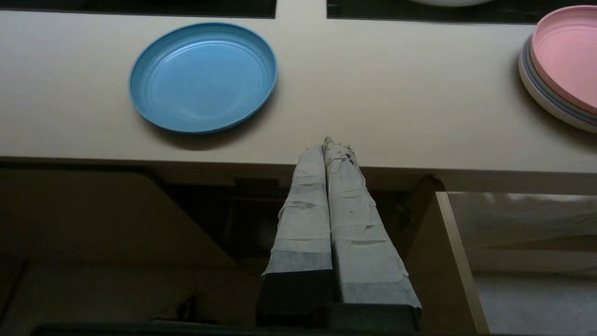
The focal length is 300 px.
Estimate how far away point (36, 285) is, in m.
1.22
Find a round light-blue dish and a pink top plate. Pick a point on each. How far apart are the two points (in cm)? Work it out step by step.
Round light-blue dish: at (202, 77), depth ≈ 43.6 cm
Pink top plate: at (564, 60), depth ≈ 42.9 cm
Offset across the image ≈ 52.0 cm
Depth offset = 43.6 - 42.9 = 0.7 cm
Total distance = √(offset across the image² + depth offset²) = √(52.0² + 0.7²) = 52.0 cm
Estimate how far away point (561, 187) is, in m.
0.41
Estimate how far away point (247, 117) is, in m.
0.41
